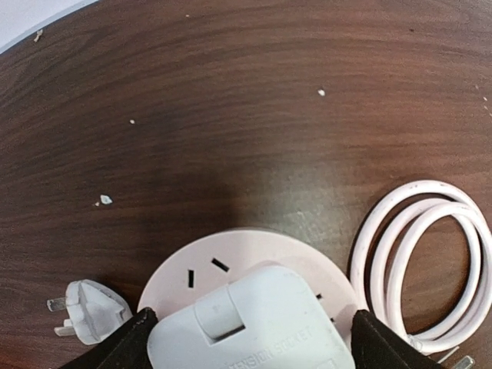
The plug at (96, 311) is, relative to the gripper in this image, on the left.
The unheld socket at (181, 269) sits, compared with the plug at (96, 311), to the right in the photo.
